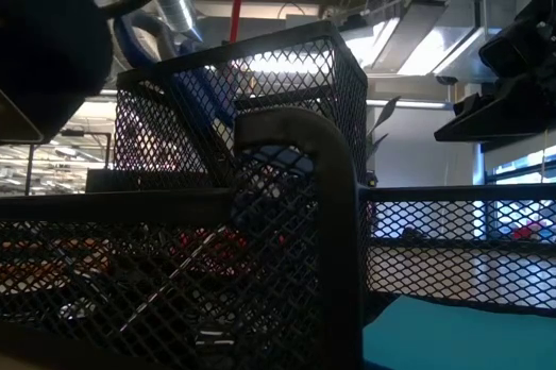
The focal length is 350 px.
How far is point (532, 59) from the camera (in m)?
0.353
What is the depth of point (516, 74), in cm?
37.8
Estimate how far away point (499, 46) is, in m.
0.370
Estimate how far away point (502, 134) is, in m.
0.345
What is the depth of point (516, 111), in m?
0.347
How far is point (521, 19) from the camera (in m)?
0.356
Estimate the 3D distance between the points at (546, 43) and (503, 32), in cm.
4.3
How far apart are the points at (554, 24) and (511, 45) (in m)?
0.036
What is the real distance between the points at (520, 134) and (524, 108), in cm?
2.5
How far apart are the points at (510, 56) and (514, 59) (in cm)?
0.4
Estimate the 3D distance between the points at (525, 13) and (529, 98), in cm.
15.1
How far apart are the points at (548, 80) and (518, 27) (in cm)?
6.2
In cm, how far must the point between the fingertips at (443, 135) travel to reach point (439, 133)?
1.8
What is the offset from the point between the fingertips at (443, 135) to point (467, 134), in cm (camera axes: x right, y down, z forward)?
1.3, 0.3, -2.3
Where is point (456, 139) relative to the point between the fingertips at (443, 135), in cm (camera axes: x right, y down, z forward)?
2.4, 0.2, 1.9
